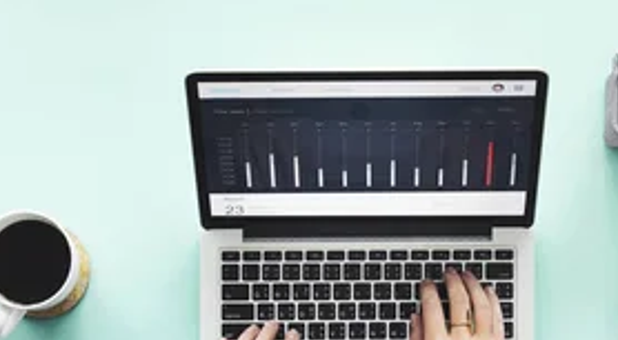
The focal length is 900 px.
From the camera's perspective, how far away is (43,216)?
94cm

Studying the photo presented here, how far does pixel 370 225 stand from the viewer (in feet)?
3.15

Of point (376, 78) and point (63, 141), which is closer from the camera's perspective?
point (376, 78)

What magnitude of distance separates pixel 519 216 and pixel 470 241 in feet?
0.19

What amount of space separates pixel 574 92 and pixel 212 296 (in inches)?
18.4

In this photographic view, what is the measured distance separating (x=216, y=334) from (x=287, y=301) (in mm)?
84

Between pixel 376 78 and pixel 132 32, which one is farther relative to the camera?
pixel 132 32

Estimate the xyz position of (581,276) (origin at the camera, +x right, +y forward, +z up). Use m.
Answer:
(0.30, 0.98, -0.12)

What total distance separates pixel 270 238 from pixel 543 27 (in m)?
0.40

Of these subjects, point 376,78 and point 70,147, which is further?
point 70,147

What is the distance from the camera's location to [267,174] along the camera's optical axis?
95 centimetres

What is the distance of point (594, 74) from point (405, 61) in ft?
0.71

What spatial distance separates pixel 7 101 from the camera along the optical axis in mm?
1071

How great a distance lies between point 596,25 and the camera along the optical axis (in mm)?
1024

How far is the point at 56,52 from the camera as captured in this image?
1072 millimetres

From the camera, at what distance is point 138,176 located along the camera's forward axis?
1046 millimetres

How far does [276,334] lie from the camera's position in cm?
96

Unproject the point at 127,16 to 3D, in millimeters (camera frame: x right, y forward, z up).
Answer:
(-205, 1072, 174)

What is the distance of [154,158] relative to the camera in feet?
3.43

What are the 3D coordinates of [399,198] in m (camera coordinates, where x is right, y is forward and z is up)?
(0.10, 0.95, -0.03)

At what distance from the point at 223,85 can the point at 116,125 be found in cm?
20
